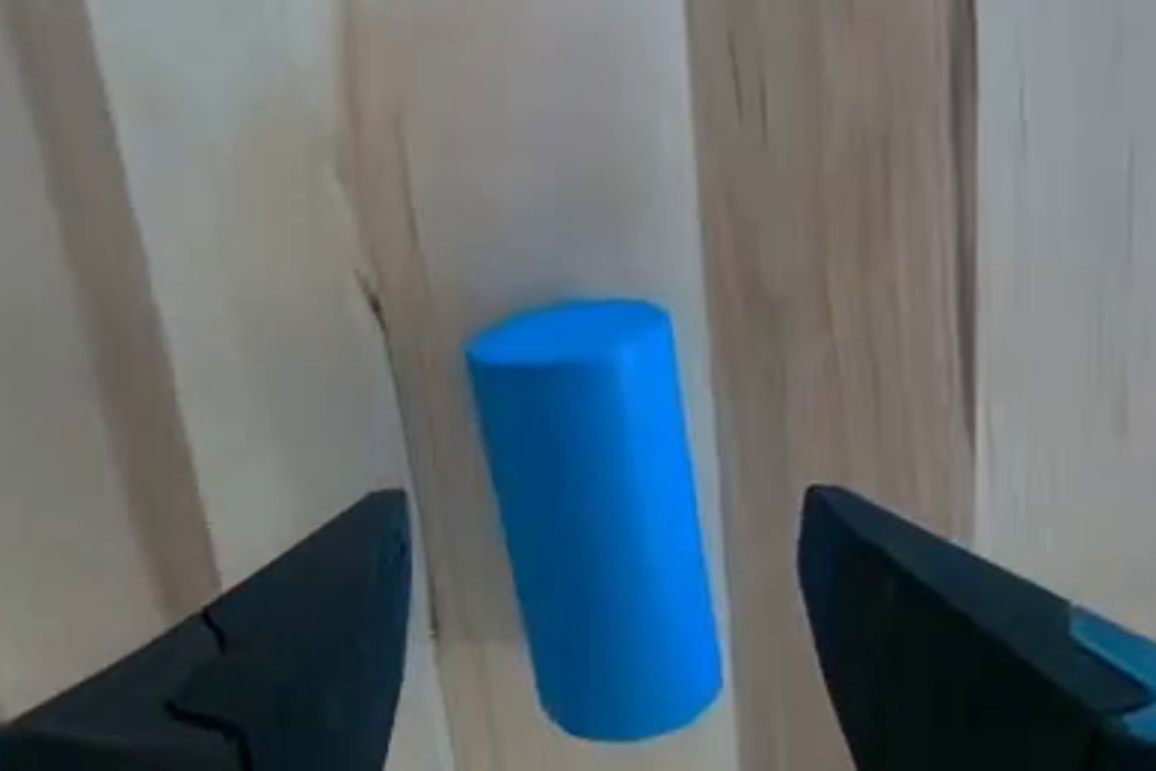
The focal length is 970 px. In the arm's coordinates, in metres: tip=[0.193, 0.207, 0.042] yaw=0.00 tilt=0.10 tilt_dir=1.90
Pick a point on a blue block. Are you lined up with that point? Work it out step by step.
Blue block: at (576, 363)
Spot straight below the gripper: (607, 446)
Error right in the picture ≈ -0.005 m
Error up in the picture ≈ 0.012 m
Picture right, in the arm's axes = (cos(yaw), sin(yaw)) = (cos(0.00), sin(0.00)) = (1.000, 0.000)
Picture up, in the arm's axes = (-sin(yaw), cos(yaw)) = (0.000, 1.000)
Move = error right · picture right + error up · picture up = -0.005 · (1.000, 0.000) + 0.012 · (0.000, 1.000) = (-0.005, 0.012) m
New position = tip + move = (0.193, 0.207) + (-0.005, 0.012) = (0.188, 0.219) m
Distance to move = √((-0.005)² + 0.012²) = 0.013 m
Lined up (within 0.02 m)? 0.013 < 0.02, so yes
